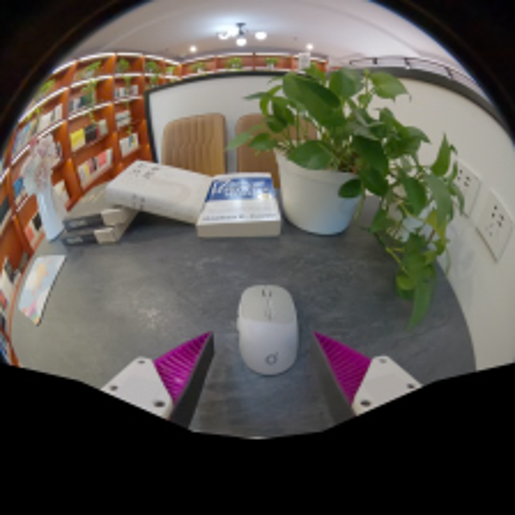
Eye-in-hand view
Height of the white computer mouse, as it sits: 3.9 centimeters
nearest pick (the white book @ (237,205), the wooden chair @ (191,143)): the white book
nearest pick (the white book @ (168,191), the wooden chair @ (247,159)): the white book
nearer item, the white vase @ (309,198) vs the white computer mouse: the white computer mouse
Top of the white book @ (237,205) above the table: 3.3 centimeters
